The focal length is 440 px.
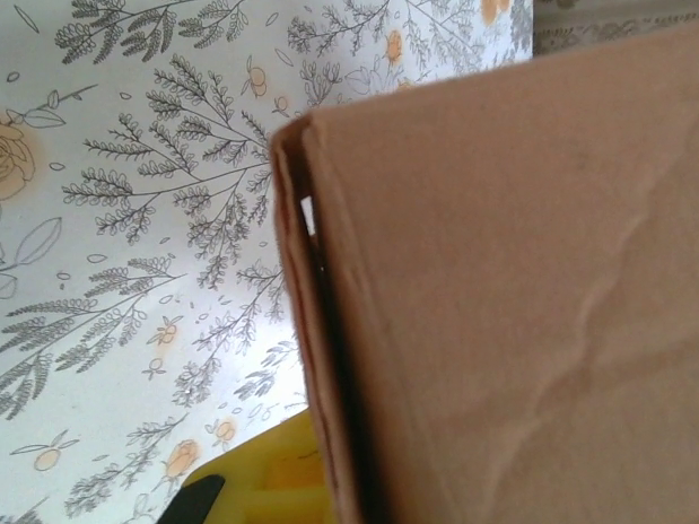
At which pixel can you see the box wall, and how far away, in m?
[510,296], 0.060 m

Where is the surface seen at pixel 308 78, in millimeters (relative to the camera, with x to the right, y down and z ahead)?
(-23, -103, 247)

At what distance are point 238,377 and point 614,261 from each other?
0.721 ft

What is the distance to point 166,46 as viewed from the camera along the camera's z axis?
0.593 ft

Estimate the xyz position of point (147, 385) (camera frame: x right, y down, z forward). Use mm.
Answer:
(-93, 57, 202)

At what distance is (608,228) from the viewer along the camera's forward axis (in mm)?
64

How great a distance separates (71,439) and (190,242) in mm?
95

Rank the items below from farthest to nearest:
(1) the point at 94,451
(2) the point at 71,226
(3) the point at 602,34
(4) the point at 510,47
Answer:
(3) the point at 602,34, (4) the point at 510,47, (1) the point at 94,451, (2) the point at 71,226

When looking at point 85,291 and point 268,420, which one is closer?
point 85,291

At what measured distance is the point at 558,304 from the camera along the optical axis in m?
0.060

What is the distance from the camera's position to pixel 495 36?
43.9 cm

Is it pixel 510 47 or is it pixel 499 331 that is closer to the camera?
pixel 499 331

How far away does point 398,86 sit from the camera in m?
0.318

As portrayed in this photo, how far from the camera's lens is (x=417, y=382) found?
5.7cm

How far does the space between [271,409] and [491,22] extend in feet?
1.330

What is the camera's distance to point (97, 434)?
0.616 ft

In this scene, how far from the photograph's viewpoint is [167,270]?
0.200 m

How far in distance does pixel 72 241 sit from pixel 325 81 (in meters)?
0.162
